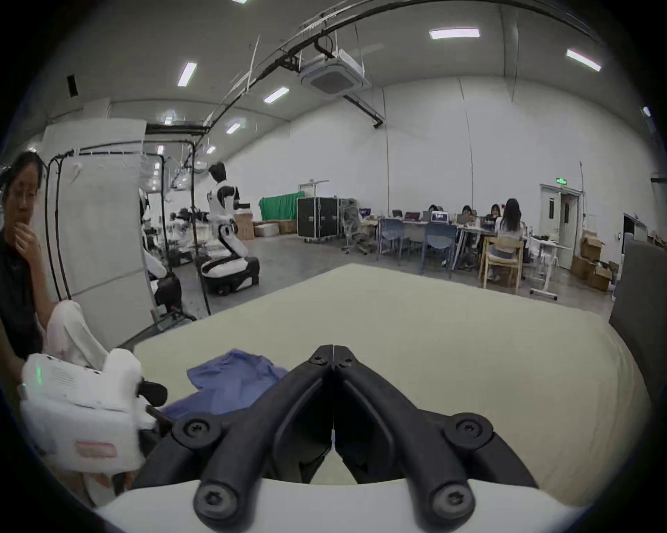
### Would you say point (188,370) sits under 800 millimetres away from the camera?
yes

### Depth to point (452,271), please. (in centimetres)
Close to 297.5 centimetres.

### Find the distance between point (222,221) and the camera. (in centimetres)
Maybe 189.7 centimetres.

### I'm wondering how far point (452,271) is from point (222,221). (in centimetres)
345.4 centimetres or so.

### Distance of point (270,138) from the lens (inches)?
About 332.0 inches from the camera.

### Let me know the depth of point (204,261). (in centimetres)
About 248.4 centimetres.

